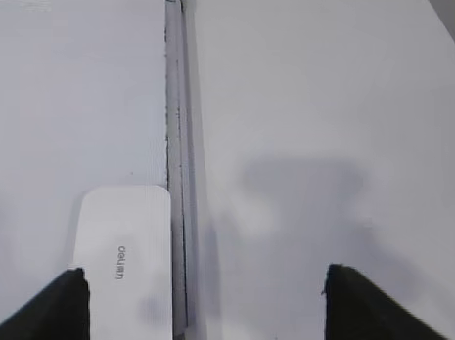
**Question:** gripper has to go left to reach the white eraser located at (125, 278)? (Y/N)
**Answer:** Y

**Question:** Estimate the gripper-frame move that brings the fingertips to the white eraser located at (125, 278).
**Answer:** 0.045 m left / 0.089 m down / 0.141 m forward

